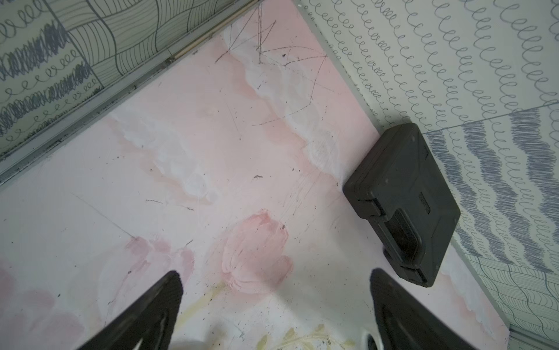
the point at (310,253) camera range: 0.32 meters.
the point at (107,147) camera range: 0.22 meters.
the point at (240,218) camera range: 0.28 meters.
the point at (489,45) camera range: 0.27 meters.
